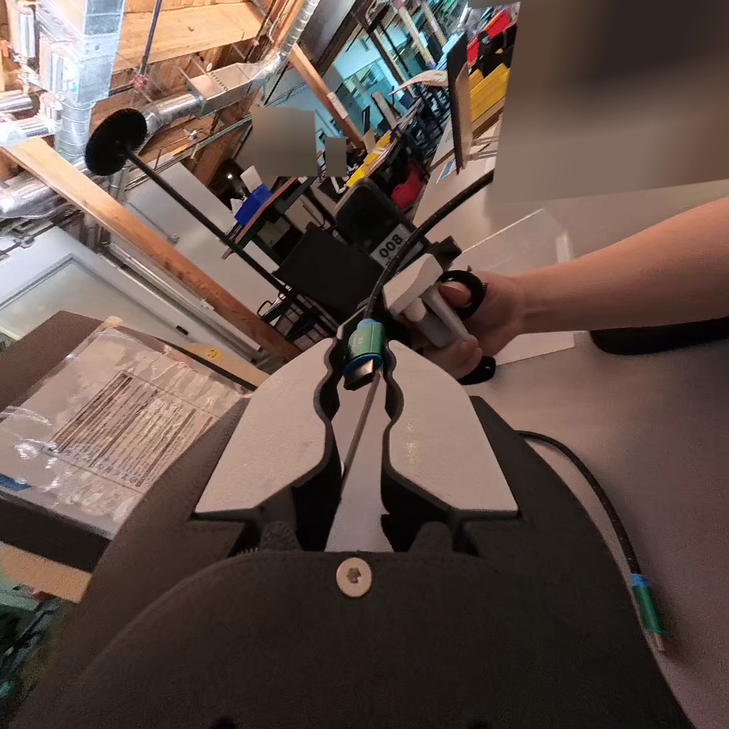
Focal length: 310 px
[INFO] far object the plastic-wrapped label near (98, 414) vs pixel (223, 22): pixel (223, 22)
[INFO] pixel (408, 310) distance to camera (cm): 22.0
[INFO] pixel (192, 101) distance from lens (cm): 372.6
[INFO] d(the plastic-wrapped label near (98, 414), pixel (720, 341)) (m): 0.701
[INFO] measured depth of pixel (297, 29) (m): 4.602
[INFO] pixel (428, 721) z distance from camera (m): 0.037
